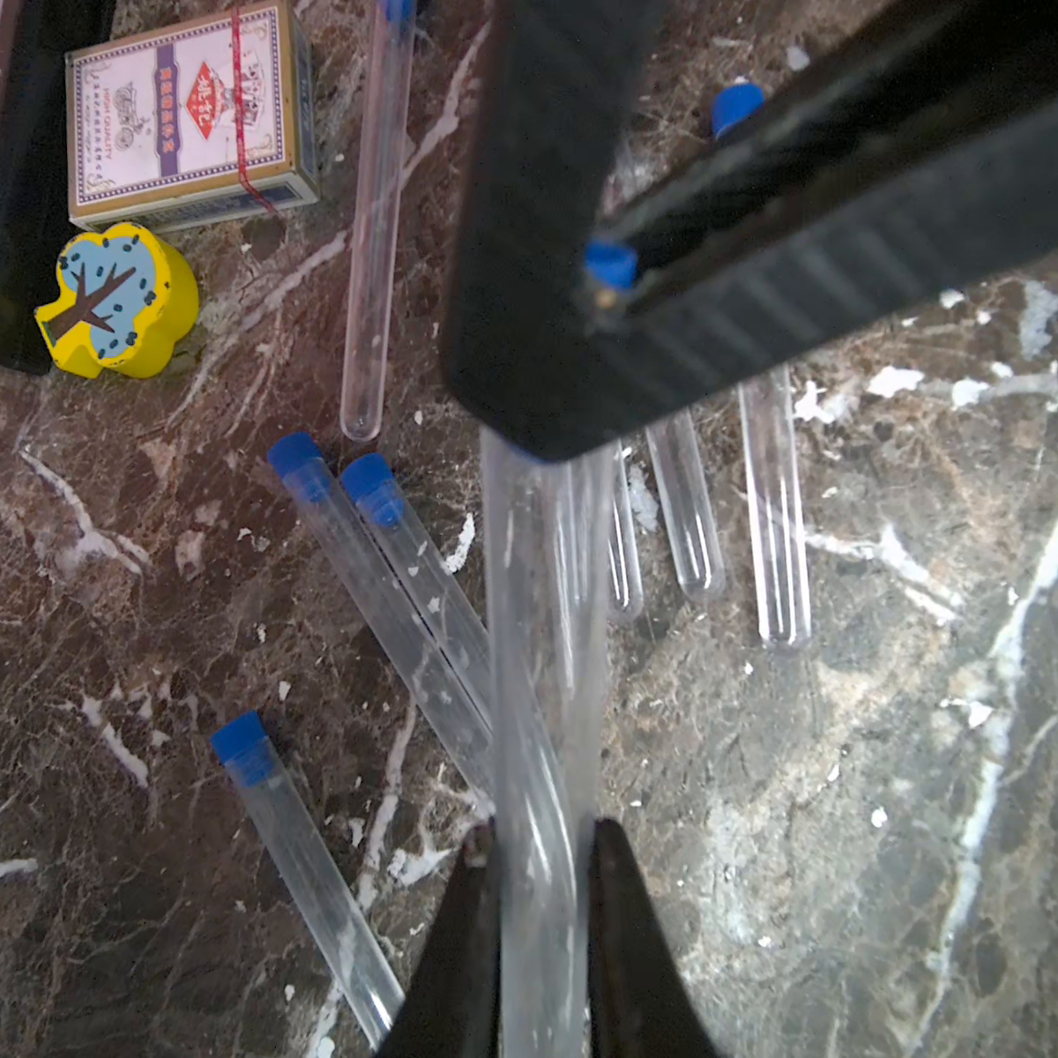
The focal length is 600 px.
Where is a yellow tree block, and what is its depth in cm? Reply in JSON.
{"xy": [120, 317], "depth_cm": 21.1}
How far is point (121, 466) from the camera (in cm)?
22.4
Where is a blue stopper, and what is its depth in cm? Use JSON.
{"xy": [367, 479], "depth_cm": 19.5}
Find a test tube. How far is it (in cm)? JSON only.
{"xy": [367, 982], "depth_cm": 19.7}
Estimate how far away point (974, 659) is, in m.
0.17
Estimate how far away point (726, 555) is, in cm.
18.5
